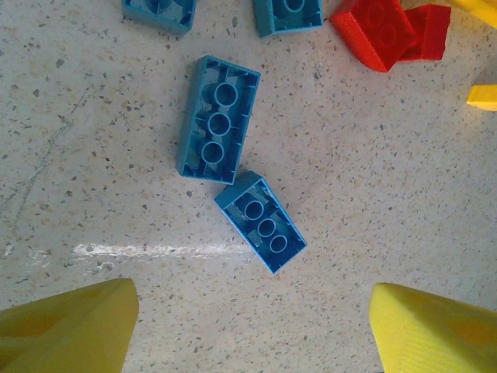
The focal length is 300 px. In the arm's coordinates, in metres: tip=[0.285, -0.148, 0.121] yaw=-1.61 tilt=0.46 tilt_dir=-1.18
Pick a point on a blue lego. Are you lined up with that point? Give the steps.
Blue lego: at (223, 89)
Where the gripper would land: (181, 195)
Gap right in the picture ≈ 0.023 m
Gap up in the picture ≈ 0.063 m
Picture right, in the arm's axes = (cos(yaw), sin(yaw)) = (cos(-1.61), sin(-1.61)) = (-0.039, -0.999)
Picture up, in the arm's axes = (-sin(yaw), cos(yaw)) = (0.999, -0.039)
Move = gap right × picture right + gap up × picture up = 0.023 × (-0.039, -0.999) + 0.063 × (0.999, -0.039) = (0.062, -0.025) m
Goal = tip + move = (0.285, -0.148) + (0.062, -0.025) = (0.347, -0.173) m
Length of the move = √(0.062² + (-0.025)²) = 0.067 m
Lined up (within 0.02 m)? 0.067 ≥ 0.02, so no
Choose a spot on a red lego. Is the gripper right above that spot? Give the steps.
Red lego: at (375, 29)
Where the gripper would land: (181, 195)
Gap right in the picture ≈ 0.119 m
Gap up in the picture ≈ 0.099 m
Picture right, in the arm's axes = (cos(yaw), sin(yaw)) = (cos(-1.61), sin(-1.61)) = (-0.039, -0.999)
Picture up, in the arm's axes = (-sin(yaw), cos(yaw)) = (0.999, -0.039)
Move = gap right × picture right + gap up × picture up = 0.119 × (-0.039, -0.999) + 0.099 × (0.999, -0.039) = (0.094, -0.123) m
Goal = tip + move = (0.285, -0.148) + (0.094, -0.123) = (0.379, -0.271) m
Length of the move = √(0.094² + (-0.123)²) = 0.155 m
Lined up (within 0.02 m)? 0.155 ≥ 0.02, so no
